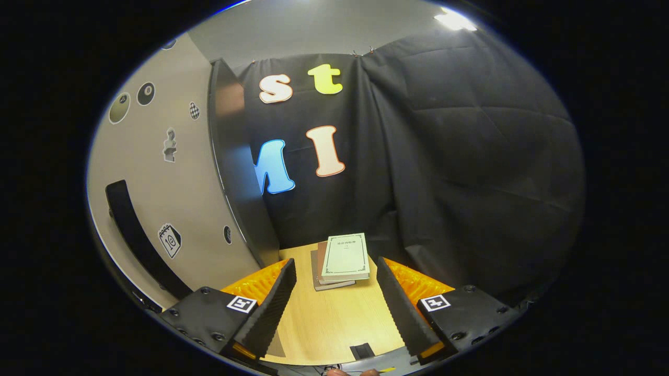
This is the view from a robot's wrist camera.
how much behind point (278,303) is point (276,257)
Answer in a sentence.
How much farther point (276,257) is than point (278,303) from the camera: 489 mm.
how much behind point (210,110) is point (299,156)
Answer in a sentence.
How much farther point (299,156) is than point (210,110) from the camera: 594 mm.
how much behind point (299,288) is point (274,217)
Answer in a sentence.
How much farther point (274,217) is than point (299,288) from the camera: 290 mm.
What's the distance to point (283,302) from the camera position? Answer in a sentence.
The camera is separated from point (283,302) by 93 mm.
Determine the distance from point (210,110) to point (276,257). Answer in a sentence.
Between point (210,110) and point (276,257), the distance is 591 mm.
Judging from the image, how far is point (274,217) from point (299,156)? Answer in a sentence.
From point (274,217) to point (299,156) it is 394 mm.
